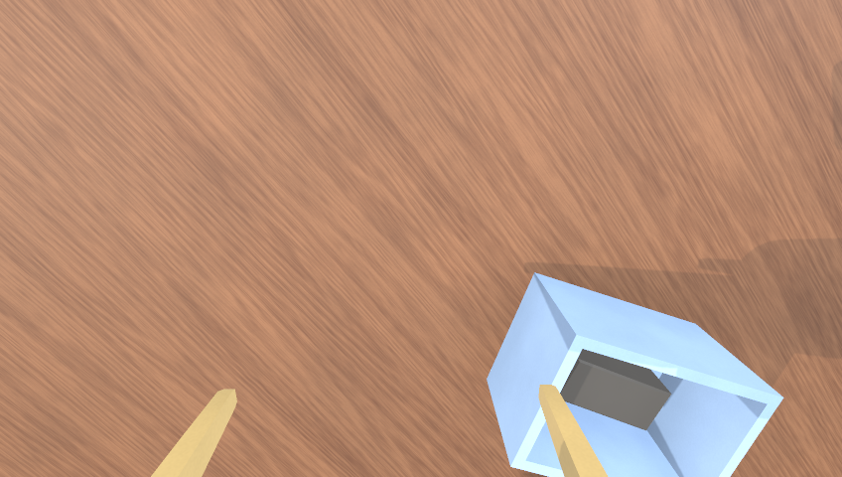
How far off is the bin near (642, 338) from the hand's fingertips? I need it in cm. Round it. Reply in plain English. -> I'd put it at 14 cm.
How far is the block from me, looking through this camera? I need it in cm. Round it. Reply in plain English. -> 24 cm from the camera.
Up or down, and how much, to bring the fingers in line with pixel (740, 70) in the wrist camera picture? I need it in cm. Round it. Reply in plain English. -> Looks like 8 cm up.
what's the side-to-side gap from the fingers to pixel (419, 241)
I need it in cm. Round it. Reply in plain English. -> Close to 1 cm right.
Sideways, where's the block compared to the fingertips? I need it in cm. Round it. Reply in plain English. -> 11 cm right, more or less.
